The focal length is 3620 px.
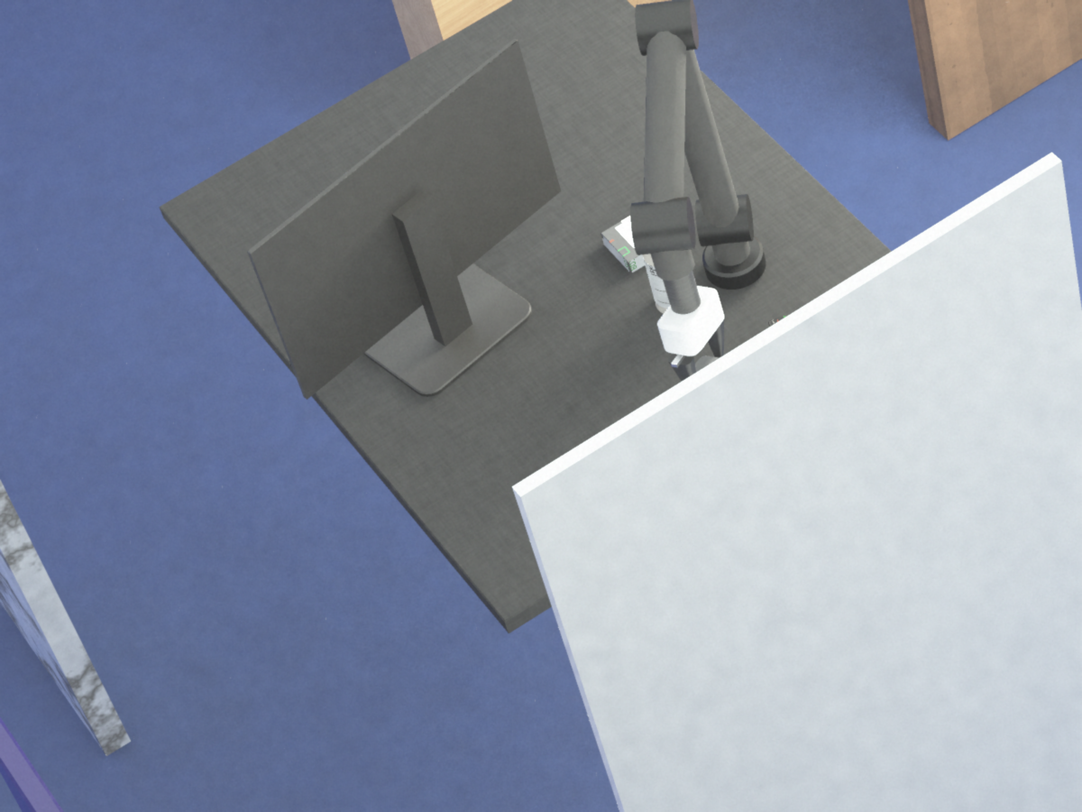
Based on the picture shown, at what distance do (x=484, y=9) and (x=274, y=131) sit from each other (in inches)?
20.43

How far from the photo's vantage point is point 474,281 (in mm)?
5361

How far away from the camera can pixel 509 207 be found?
17.314 feet

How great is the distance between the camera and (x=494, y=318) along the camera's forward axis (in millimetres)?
5304

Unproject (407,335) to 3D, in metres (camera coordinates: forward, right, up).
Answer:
(5.318, -0.197, 0.104)

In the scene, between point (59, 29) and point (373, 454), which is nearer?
point (373, 454)

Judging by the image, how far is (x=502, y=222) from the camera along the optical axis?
5.28 meters

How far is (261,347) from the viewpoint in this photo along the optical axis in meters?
6.53

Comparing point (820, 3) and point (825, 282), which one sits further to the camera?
point (820, 3)

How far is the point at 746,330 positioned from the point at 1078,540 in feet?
1.84

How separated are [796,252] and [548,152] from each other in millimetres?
390

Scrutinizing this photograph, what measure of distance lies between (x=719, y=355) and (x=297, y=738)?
1.41 meters

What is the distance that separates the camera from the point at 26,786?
435.4cm

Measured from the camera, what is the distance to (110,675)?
6.11 m

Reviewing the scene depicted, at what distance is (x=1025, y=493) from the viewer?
4933mm

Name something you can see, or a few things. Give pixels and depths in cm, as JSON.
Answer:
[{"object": "monitor", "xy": [414, 240], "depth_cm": 512.3}]

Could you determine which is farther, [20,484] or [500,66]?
[20,484]

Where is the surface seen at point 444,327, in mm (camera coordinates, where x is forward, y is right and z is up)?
(5265, -140, 115)
